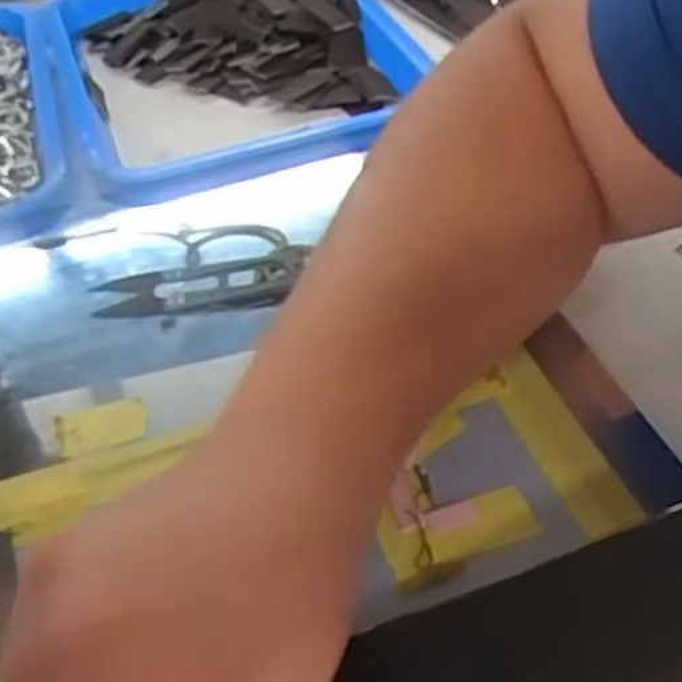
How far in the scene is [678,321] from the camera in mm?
413

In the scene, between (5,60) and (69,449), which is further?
(5,60)

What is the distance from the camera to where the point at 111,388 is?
14.74 inches

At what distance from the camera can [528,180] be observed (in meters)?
0.339

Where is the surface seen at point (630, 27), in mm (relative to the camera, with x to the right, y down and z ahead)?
(109, -116, 333)

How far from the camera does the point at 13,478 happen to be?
340mm

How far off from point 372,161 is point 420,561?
0.534 feet

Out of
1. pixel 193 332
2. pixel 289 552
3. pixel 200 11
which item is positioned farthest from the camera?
pixel 200 11

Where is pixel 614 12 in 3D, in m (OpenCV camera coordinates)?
(0.104, -0.123, 0.337)

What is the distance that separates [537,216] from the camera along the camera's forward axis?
1.107ft

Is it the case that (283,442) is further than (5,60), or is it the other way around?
(5,60)

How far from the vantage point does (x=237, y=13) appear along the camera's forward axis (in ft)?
2.100

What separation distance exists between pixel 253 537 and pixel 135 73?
0.485 metres

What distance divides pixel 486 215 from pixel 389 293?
0.186 feet

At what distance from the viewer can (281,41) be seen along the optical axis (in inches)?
24.23

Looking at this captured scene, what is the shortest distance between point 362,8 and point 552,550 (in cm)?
45.4

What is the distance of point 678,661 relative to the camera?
0.264 meters

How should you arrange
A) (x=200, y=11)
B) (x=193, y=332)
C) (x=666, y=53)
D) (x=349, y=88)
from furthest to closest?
(x=200, y=11) → (x=349, y=88) → (x=193, y=332) → (x=666, y=53)

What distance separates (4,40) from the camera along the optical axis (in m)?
0.625

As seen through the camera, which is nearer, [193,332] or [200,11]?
[193,332]

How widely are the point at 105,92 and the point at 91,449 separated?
343 mm

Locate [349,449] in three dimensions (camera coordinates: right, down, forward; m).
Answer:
(0.003, 0.034, 0.256)

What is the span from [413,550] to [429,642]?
42mm
